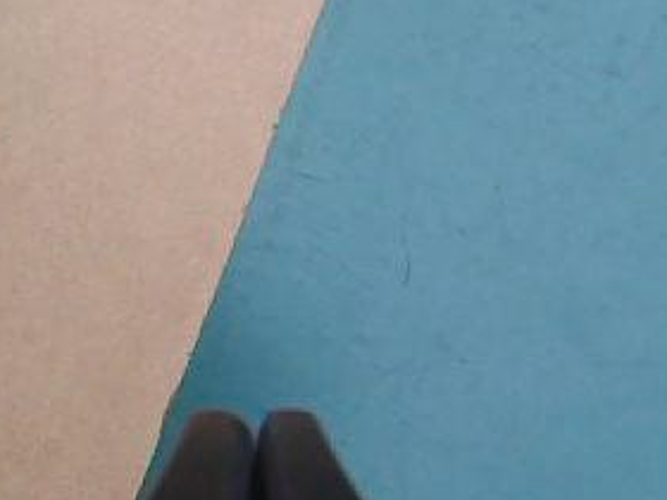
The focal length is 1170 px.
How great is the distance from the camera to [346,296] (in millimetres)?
297

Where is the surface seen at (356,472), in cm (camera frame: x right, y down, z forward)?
(0.5, 5.5, 29.7)

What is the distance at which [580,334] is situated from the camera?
12.06 inches

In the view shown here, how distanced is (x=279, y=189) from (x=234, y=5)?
48 mm

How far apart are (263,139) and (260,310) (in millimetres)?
43

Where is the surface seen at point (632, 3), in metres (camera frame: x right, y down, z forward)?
(0.077, -0.064, 0.309)

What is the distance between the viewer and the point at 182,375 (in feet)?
0.95

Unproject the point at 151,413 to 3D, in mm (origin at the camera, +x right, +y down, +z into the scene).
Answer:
(-45, 40, 288)

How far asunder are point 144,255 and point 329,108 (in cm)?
6.0

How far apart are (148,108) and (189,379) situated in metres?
0.07

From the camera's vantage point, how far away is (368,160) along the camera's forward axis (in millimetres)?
298

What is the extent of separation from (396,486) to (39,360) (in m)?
0.09

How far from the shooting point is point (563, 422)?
0.31m

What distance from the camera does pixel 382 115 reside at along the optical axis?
298mm

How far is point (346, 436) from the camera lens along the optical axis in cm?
29.6

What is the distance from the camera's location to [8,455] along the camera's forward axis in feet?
0.93

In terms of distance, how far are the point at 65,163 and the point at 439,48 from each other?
99mm

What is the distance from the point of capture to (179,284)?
0.29 meters
